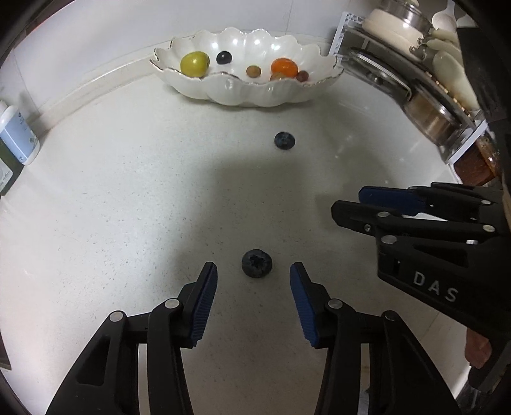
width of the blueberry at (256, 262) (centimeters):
2.2
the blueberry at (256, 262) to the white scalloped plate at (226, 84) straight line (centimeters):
16.7
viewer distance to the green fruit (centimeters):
21.8
